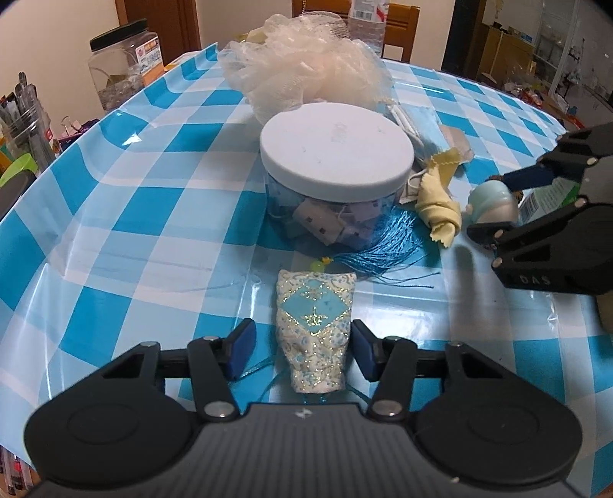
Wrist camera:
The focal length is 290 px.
[request] Compared to 5 centimetres, is the big plastic jar seen at (337, 163) wider? Return a boolean.
[reply] true
[request] Estimate the distance between the camera and the big plastic jar seen at (337, 163). (Unit: cm)
[reply] 15 centimetres
